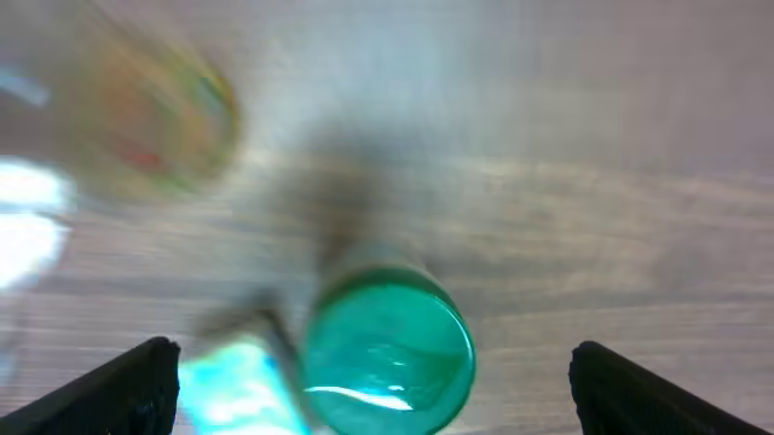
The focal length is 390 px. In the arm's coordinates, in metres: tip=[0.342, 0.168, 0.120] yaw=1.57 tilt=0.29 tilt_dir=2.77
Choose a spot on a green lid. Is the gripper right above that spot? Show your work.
Green lid: at (388, 363)
Spot straight below the gripper: (370, 295)
Gap right in the image ≈ 0.007 m
Gap up in the image ≈ -0.025 m
Image right, in the arm's axes = (cos(yaw), sin(yaw)) = (cos(1.57), sin(1.57)) = (0.001, 1.000)
Image up, in the arm's axes = (-sin(yaw), cos(yaw)) = (-1.000, 0.001)
Move = gap right × image right + gap up × image up = 0.007 × (0.001, 1.000) + (-0.025) × (-1.000, 0.001) = (0.025, 0.007) m
Goal = tip + move = (0.342, 0.168) + (0.025, 0.007) = (0.367, 0.175) m
Distance to move = √(0.025² + 0.007²) = 0.026 m
Lined up (within 0.02 m)? 0.026 ≥ 0.02, so no
